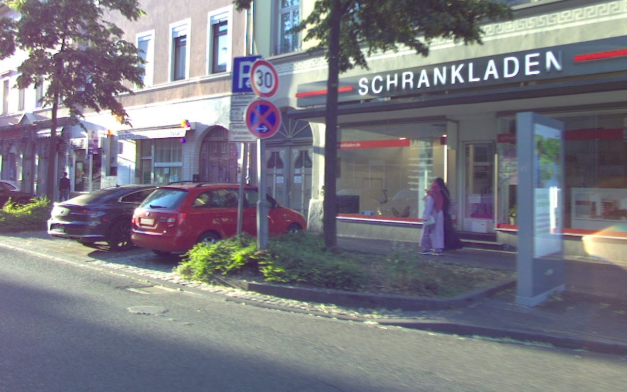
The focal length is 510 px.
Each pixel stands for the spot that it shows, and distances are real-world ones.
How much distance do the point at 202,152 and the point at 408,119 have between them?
8808 millimetres

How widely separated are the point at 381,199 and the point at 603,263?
552 cm

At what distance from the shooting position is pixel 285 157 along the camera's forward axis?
16.4 metres

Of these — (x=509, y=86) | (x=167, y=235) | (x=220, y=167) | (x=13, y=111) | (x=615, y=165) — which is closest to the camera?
(x=167, y=235)

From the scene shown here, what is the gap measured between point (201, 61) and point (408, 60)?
8610 mm

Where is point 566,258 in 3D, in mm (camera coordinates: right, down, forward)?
(5100, 1201, 10759)

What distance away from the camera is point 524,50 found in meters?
10.2

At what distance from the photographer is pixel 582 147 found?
1559 cm

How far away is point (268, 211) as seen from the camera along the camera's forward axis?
10987 millimetres

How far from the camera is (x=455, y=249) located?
11234 mm

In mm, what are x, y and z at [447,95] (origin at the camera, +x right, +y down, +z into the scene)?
(2850, -2096, 11024)

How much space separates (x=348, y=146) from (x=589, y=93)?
644 centimetres

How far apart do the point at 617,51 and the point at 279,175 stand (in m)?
10.1

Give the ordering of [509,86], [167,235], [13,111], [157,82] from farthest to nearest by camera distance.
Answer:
[13,111] > [157,82] > [509,86] > [167,235]

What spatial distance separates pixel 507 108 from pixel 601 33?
7.51 ft

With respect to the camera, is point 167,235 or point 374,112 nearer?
point 167,235

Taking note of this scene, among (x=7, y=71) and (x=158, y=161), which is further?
(x=7, y=71)

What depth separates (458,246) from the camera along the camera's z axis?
11101mm

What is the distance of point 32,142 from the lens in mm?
28427

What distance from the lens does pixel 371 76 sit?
12.4m

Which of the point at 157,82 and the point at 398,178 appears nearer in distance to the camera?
the point at 398,178

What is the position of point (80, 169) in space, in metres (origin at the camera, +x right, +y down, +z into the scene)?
(-11.72, -1.28, 25.28)

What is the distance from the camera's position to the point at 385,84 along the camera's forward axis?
12.2 meters
